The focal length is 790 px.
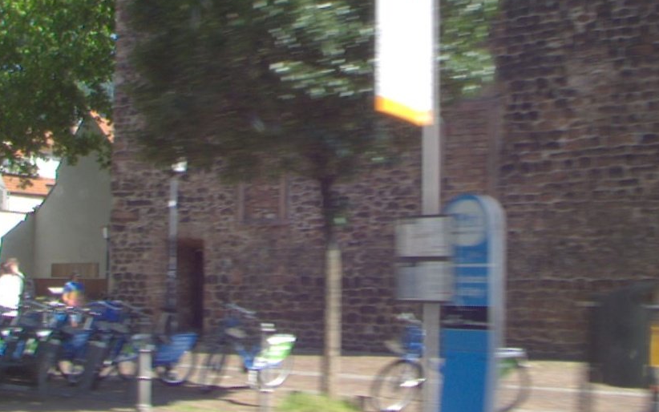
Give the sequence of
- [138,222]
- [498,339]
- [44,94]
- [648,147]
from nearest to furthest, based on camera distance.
[498,339] < [648,147] < [138,222] < [44,94]

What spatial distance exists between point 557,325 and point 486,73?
766cm

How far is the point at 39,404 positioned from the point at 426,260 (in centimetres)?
466

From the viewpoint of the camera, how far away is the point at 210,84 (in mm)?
8106

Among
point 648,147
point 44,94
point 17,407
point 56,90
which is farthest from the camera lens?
point 56,90

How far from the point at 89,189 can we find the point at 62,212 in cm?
358

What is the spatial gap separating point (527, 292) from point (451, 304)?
32.9ft

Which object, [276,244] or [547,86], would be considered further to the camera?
[276,244]

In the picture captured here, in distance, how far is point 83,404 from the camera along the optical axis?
833 centimetres

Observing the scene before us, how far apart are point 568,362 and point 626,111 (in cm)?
475

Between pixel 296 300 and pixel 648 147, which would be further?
pixel 296 300

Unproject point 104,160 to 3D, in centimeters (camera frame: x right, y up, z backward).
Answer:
(-1274, 246, -4513)

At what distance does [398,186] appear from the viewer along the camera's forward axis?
16982mm

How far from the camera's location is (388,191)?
17.1m

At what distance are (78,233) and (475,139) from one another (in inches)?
1681

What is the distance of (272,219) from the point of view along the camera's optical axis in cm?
1830

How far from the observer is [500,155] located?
16032mm

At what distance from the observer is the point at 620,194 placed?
14893mm

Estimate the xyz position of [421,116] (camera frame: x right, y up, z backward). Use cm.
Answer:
(71, 65, -609)

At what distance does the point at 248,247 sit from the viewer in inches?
731

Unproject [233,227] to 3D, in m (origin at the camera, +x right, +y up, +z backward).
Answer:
(-2.28, -0.50, -18.79)

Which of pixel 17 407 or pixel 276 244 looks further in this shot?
pixel 276 244

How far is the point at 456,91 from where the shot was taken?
8.72 meters
